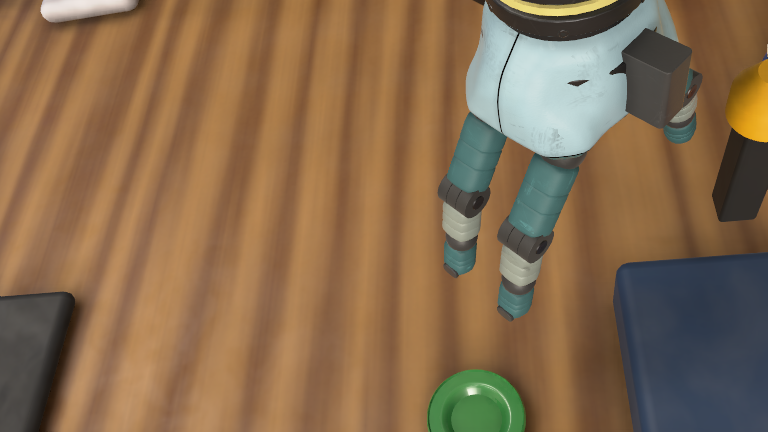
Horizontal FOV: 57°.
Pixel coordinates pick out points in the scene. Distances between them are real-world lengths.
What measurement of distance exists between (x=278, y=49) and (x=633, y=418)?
443mm

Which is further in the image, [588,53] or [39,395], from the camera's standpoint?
[39,395]

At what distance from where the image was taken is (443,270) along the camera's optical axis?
0.50 m

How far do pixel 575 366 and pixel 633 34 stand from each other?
250mm

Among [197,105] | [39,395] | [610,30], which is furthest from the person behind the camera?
[197,105]

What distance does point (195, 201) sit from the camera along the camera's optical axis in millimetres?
583

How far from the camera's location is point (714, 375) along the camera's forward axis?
1.228 ft

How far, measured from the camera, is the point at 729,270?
15.85 inches

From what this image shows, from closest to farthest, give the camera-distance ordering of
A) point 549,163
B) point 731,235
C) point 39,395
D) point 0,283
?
point 549,163 < point 731,235 < point 39,395 < point 0,283

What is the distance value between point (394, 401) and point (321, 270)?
0.12 meters

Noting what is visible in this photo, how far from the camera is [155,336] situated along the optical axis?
52.2 centimetres

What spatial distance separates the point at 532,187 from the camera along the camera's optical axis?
29.3 cm

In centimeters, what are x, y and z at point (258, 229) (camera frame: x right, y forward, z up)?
(-9.8, 55.4, -1.1)

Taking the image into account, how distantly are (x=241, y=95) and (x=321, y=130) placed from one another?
95 millimetres

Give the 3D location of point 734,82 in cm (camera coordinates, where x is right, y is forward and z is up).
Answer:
(14.6, 29.6, 5.6)

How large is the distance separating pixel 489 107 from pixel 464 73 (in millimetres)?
326

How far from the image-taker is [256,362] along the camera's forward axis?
0.49 m

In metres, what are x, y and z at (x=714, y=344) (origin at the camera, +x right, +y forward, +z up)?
(0.178, 0.383, -0.069)

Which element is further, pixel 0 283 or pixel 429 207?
pixel 0 283

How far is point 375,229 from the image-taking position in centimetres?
53.0

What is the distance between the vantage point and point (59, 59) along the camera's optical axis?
0.72m

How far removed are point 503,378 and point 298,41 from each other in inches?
14.83

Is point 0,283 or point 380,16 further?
point 380,16
